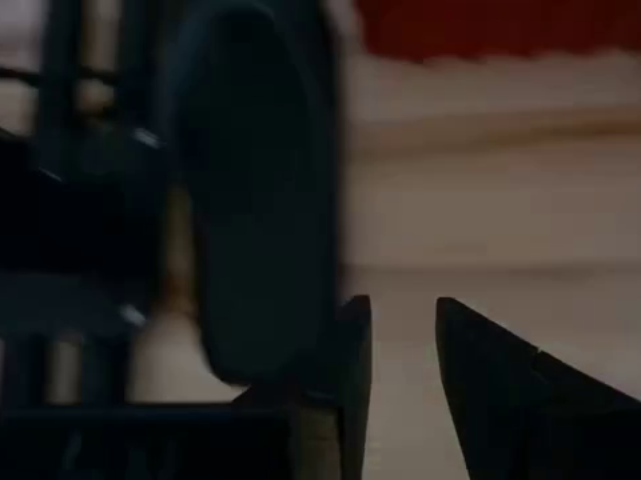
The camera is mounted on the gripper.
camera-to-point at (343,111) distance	258 millimeters
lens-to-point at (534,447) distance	54 millimeters
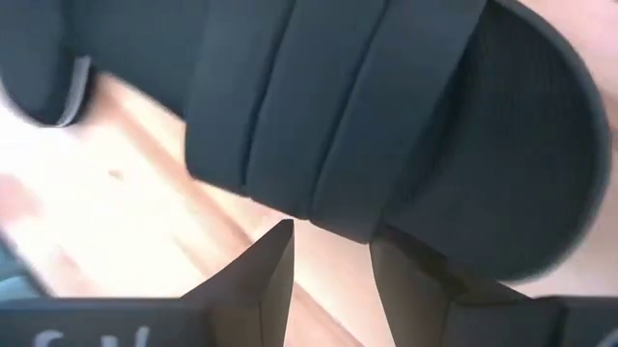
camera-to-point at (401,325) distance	81 millimeters
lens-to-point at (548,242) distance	117 millimeters
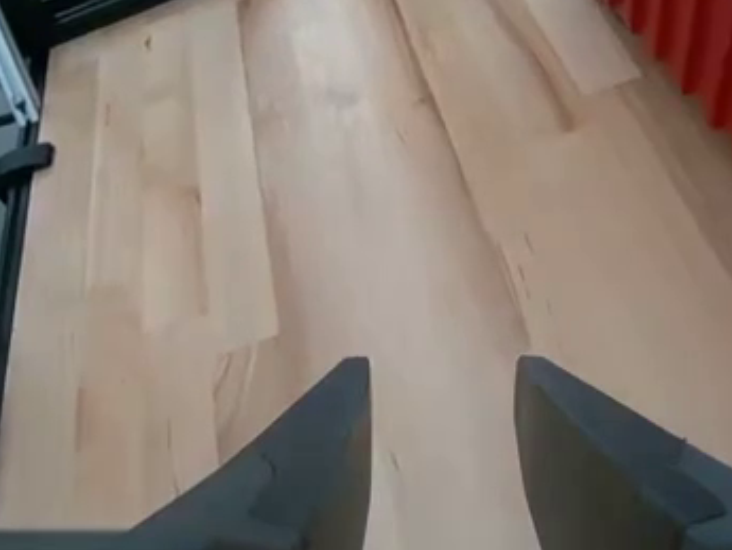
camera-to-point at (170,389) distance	422 millimeters
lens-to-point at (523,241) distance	403 millimeters
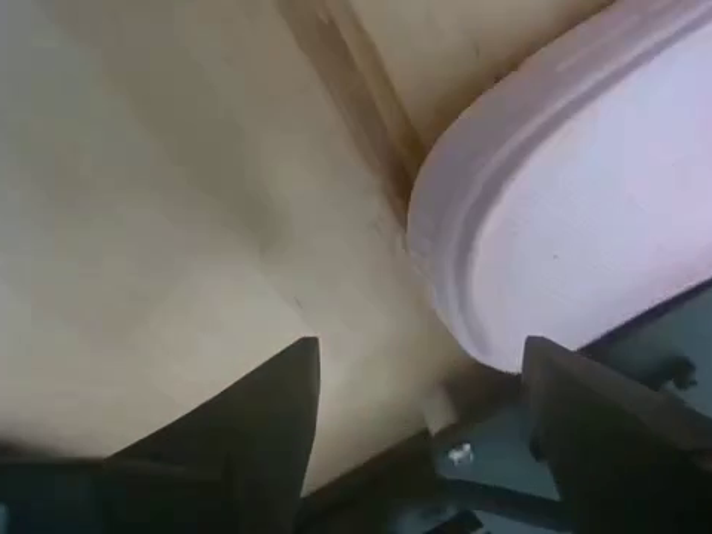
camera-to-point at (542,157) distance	97 millimeters
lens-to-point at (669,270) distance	124 millimeters
